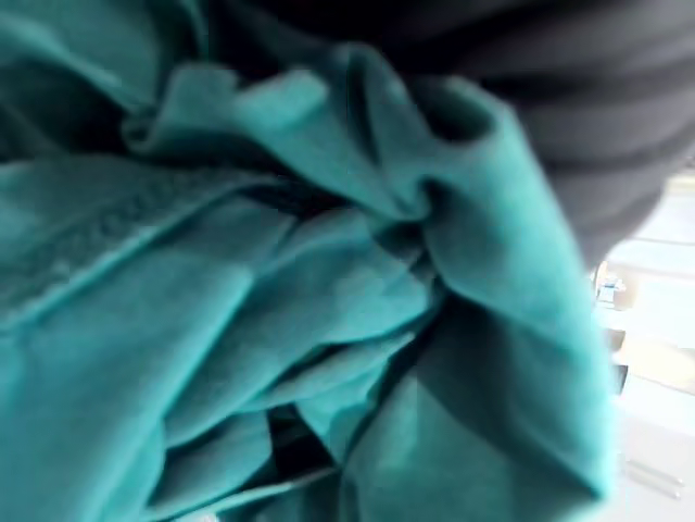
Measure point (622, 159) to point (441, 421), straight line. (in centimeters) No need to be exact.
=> 6
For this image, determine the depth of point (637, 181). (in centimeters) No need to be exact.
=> 7
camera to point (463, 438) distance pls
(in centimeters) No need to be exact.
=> 6
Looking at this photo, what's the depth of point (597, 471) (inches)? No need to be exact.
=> 2
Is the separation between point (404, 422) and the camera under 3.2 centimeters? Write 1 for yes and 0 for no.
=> 0
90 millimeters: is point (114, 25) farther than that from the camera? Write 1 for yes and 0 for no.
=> 0
